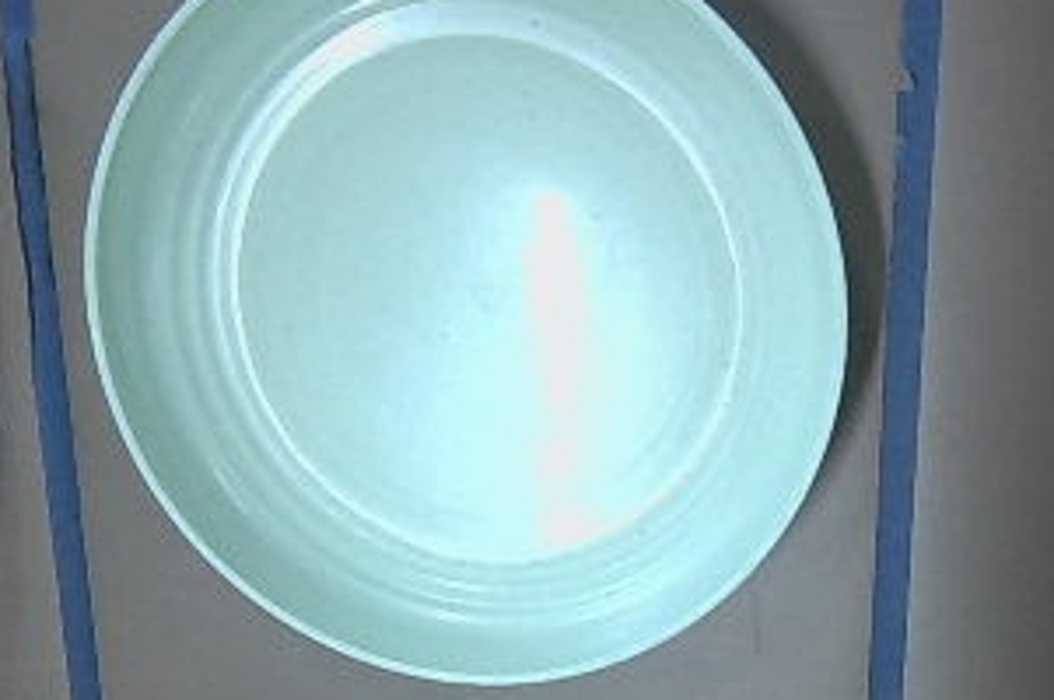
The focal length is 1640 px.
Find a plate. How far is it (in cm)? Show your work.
Location: (470, 285)
Edge pixels: (89, 290), (842, 290)
Apparent size = 842 − 89 = 753 px
Actual size ≈ 19.4 cm
Distance from the camera = focal length × actual size / apparent size = 1640 × 19.4 / 753 = 42.3 cm
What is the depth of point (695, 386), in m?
0.42
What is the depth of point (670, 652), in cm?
45.8
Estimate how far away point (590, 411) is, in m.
0.43
